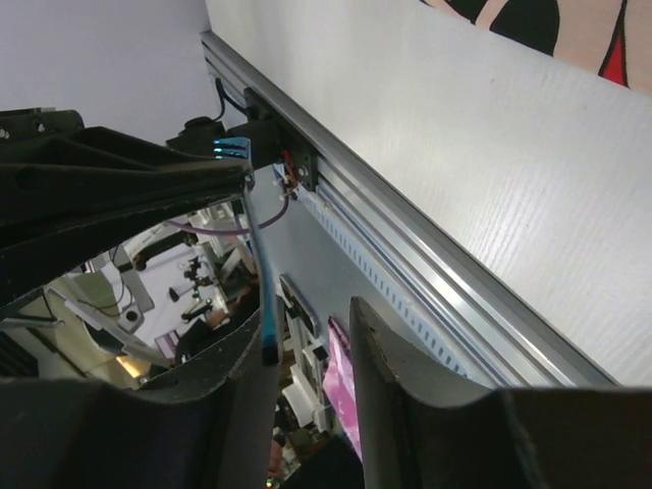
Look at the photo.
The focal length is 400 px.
Operator: Work out how far the point at column 7, row 213 is from the camera's viewpoint. Reply in plain English.
Robot: The distance between the lens and the point at column 7, row 213 is 126 millimeters.
Operator: Guess how far the point at column 370, row 441 is from the lens. Reply in plain English.
Robot: The depth at the point at column 370, row 441 is 93 millimeters.
Operator: Could you figure out which of the point at column 194, row 291 and the point at column 305, row 287 is farther away? Reply in plain English.
Robot: Comparing how far the point at column 194, row 291 and the point at column 305, row 287 are from the camera, the farther is the point at column 194, row 291.
Operator: how far is it the point at column 57, row 127 to the point at column 305, row 287
Reply in plain English.
Robot: Between the point at column 57, row 127 and the point at column 305, row 287, the distance is 653 millimeters.
Operator: What is the depth value of the point at column 632, row 169? Reply in plain English.
Robot: The camera sees the point at column 632, row 169 at a depth of 175 millimeters.
Operator: Depth to the point at column 188, row 257, please. Reply in plain English.
Robot: The camera sees the point at column 188, row 257 at a depth of 3767 millimeters.
Operator: Distance, the point at column 370, row 441 to the point at column 632, row 169? Reply in plain English.
Robot: The point at column 370, row 441 and the point at column 632, row 169 sit about 170 millimeters from each other.
